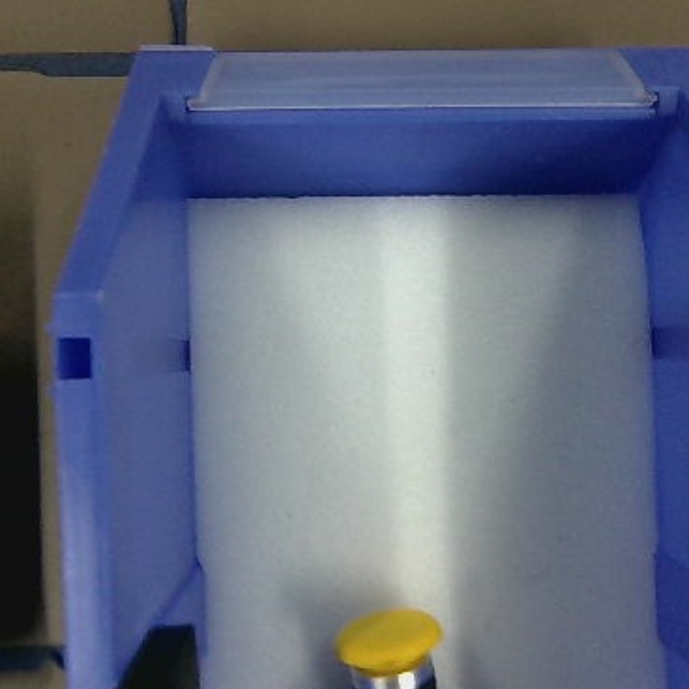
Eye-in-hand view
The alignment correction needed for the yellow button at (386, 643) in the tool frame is 15 mm to the left and 68 mm down.
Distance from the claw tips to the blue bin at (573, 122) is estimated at 195 mm.
